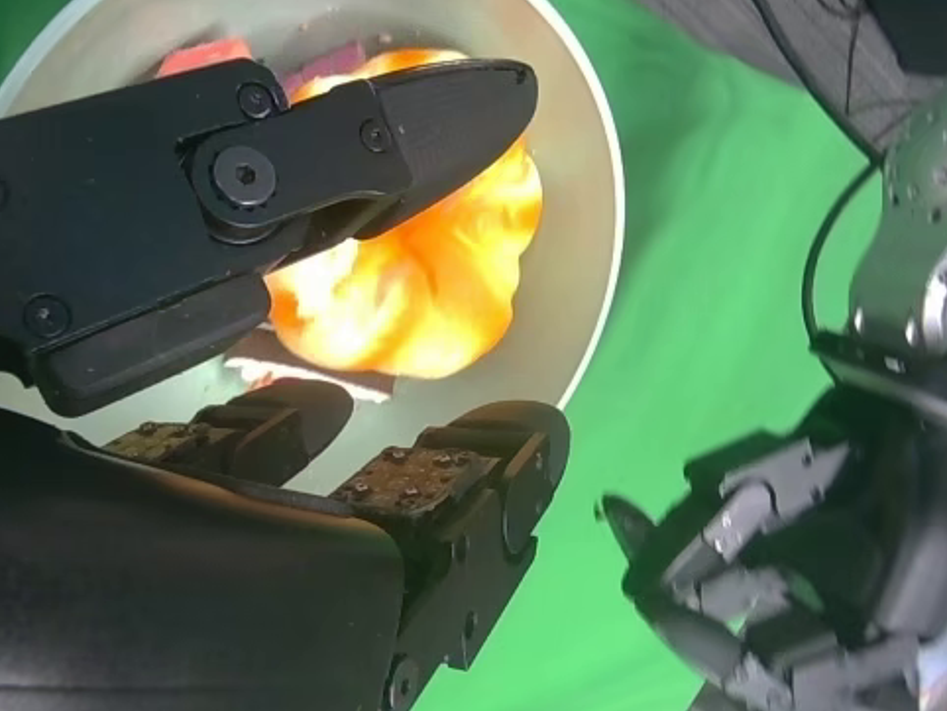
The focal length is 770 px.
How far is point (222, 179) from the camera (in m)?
0.08
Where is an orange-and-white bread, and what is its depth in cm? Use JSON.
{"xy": [411, 279], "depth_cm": 24.1}
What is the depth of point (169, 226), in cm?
7.6
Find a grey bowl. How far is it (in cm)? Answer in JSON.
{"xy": [576, 112], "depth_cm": 22.9}
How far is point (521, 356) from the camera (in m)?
0.29
